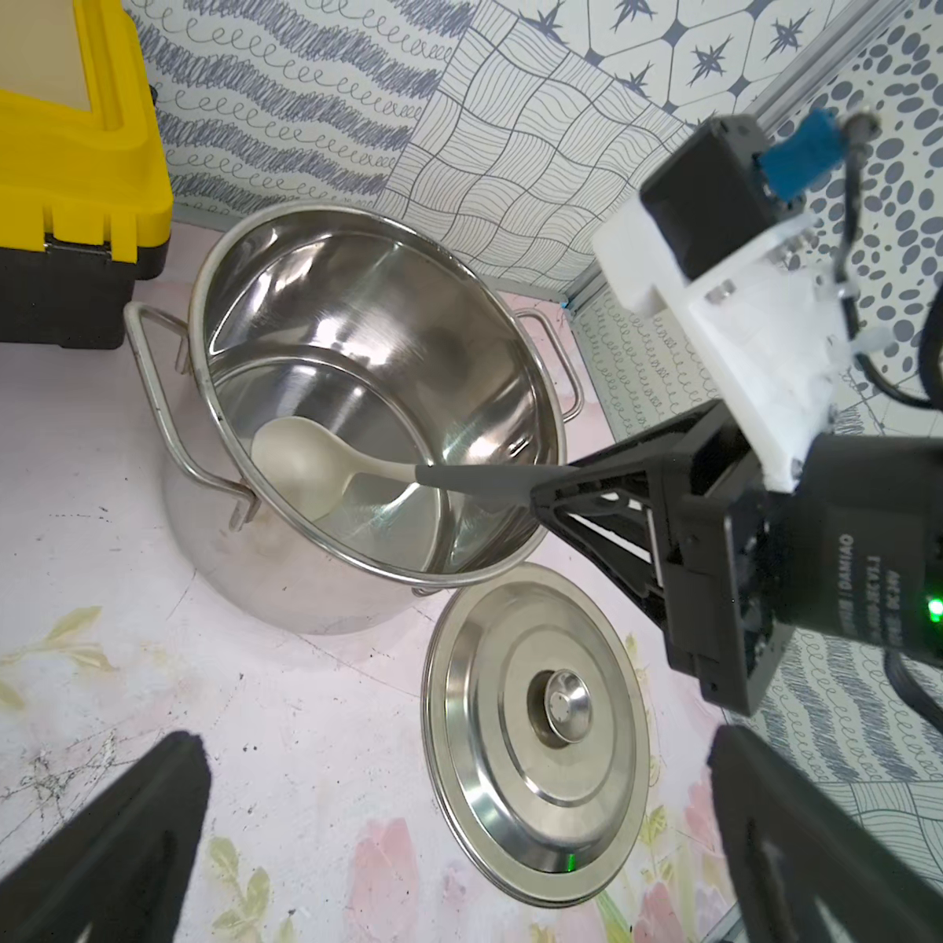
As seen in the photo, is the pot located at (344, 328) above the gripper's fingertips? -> yes
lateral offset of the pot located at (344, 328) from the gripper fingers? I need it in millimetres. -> 102 left
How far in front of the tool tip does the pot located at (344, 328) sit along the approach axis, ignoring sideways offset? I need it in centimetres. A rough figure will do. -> 42
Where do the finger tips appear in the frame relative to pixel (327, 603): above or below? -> below
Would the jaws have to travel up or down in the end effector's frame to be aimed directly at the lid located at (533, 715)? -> down
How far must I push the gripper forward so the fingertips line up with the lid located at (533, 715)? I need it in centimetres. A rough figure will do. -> 26
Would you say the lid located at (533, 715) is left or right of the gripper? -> right
